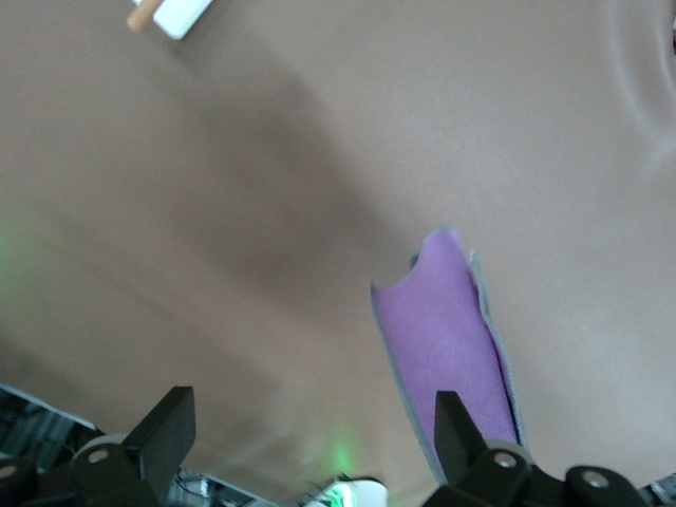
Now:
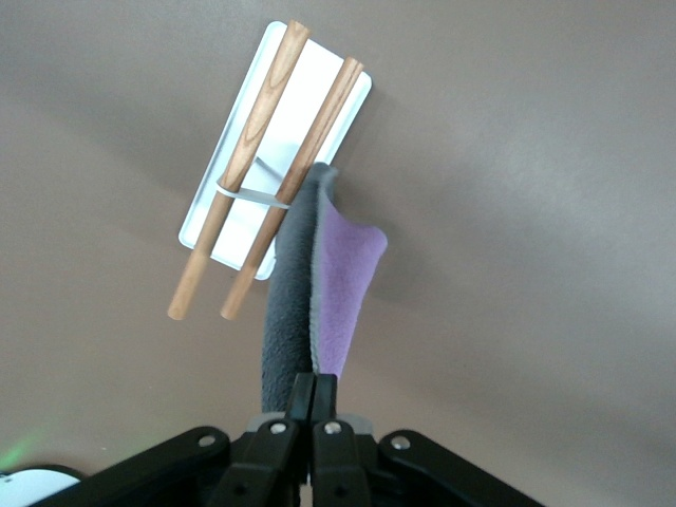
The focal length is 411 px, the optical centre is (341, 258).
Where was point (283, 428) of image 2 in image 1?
on the gripper
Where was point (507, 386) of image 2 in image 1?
[372, 225]
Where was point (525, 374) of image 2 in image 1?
[389, 217]
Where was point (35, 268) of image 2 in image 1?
out of view
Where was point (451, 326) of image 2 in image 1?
[338, 150]
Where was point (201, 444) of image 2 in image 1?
on the gripper
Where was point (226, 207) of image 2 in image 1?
out of view
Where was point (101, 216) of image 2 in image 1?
out of view
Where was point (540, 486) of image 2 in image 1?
[377, 330]
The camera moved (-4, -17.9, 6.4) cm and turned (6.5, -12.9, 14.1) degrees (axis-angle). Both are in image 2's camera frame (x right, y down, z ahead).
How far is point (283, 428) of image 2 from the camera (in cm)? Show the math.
Match in image 1: it moves with the camera, so can't triangulate
Depth ≈ 11.8 cm
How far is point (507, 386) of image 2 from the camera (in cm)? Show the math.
Match in image 1: (372, 225)
Lens distortion: small
Corrected for the turn = (372, 225) rotated by (-6.5, 12.9, -14.1) degrees = (463, 253)
Parallax in y = 253 - 386 = -133 px
Pixels from centre = 253 - 258 = -5 px
Depth = (focal length × move down - pixels from centre × move ahead) / parallax = (411 × (-17.9) - (-5) × 6.4) / (-133) = (-7356.9 - (-32)) / (-133) = -7324.9 / (-133) = 55.1 cm
